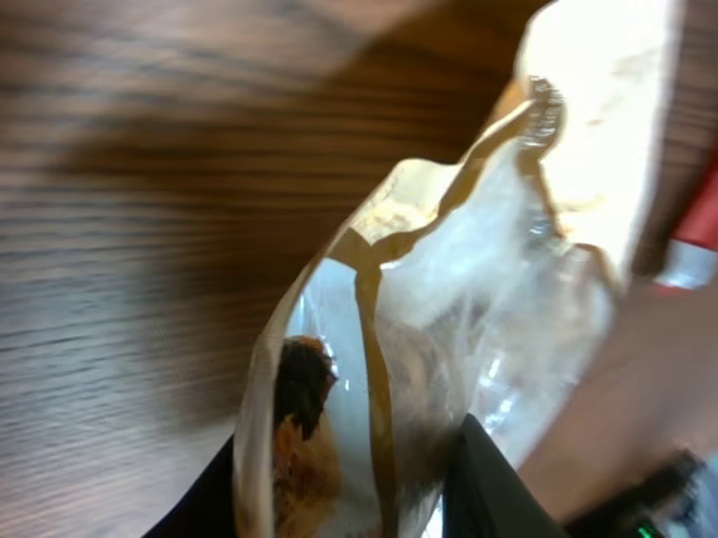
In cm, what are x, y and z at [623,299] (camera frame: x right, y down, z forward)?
(14.3, 1.7, 26.6)

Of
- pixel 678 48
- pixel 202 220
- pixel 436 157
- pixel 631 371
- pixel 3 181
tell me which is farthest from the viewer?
pixel 631 371

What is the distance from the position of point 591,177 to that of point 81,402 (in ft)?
0.597

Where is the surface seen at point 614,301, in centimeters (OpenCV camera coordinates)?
(13.3, 1.7, 25.6)

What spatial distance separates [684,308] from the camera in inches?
12.67

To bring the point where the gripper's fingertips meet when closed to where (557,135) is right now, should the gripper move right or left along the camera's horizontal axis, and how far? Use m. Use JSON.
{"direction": "right", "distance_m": 0.068}

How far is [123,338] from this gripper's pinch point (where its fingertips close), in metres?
0.067

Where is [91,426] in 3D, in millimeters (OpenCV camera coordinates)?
(-74, 44, 132)

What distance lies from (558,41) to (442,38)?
4.2cm

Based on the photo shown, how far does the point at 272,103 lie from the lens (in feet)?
0.383

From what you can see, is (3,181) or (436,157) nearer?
(3,181)

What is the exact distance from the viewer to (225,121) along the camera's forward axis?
0.370 feet

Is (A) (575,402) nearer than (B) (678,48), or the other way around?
(B) (678,48)

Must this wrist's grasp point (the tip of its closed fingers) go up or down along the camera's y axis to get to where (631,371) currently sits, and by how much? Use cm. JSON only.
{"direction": "down", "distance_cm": 3.4}

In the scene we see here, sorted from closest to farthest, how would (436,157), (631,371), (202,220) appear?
1. (202,220)
2. (436,157)
3. (631,371)

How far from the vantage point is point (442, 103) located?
14.3 centimetres

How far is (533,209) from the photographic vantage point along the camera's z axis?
15.6 cm

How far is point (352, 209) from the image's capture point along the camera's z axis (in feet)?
0.473

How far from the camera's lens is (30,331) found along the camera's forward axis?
0.366 feet

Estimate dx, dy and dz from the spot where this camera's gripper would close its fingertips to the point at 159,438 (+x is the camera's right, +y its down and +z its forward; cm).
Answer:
(-5.8, 1.8, 5.1)

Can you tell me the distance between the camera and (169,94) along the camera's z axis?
0.104 m

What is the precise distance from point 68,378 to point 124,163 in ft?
0.193

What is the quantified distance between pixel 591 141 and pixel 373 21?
0.096 metres

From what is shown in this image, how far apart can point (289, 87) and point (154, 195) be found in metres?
0.041

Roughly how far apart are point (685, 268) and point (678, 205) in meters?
0.033

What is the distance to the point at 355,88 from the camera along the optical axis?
126 millimetres

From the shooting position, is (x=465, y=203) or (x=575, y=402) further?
(x=575, y=402)
